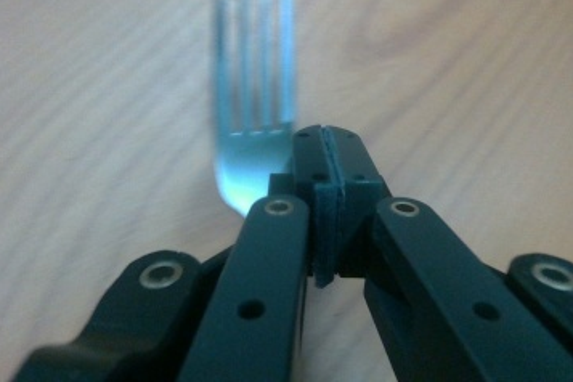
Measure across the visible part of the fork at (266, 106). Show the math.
True size ≈ 2.4 cm
Edges: (215, 106), (294, 106)
Apparent size = 294 − 215 = 79 px
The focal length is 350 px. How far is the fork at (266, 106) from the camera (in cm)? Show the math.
Distance from the camera = focal length × true size ÷ apparent size = 350 × 2.4 ÷ 79 = 10.6 cm
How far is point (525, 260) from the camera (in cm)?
6.3
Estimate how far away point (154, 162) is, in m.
0.096
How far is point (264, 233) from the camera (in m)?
0.067
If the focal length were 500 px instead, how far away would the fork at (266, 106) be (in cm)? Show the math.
Distance from the camera = focal length × true size ÷ apparent size = 500 × 2.4 ÷ 79 = 15.2 cm
